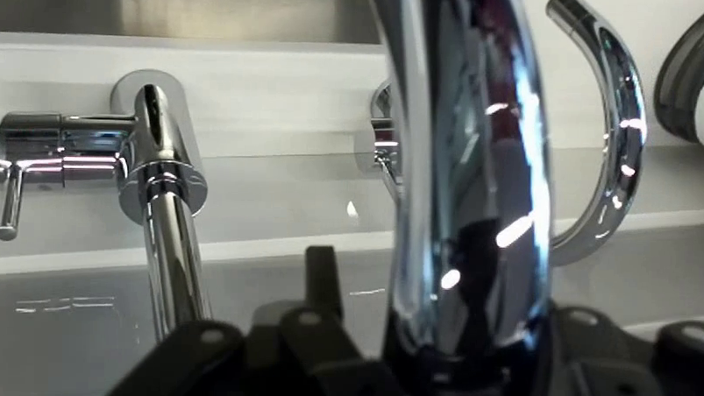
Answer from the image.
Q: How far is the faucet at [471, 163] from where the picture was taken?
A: 12.0 cm
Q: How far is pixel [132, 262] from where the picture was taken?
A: 40.4 cm
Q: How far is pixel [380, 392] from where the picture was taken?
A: 9.6 cm
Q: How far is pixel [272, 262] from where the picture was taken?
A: 44.3 cm
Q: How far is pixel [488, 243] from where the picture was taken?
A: 12.2 cm
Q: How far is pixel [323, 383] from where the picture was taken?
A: 9.7 cm
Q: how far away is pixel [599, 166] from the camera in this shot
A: 62.5 cm
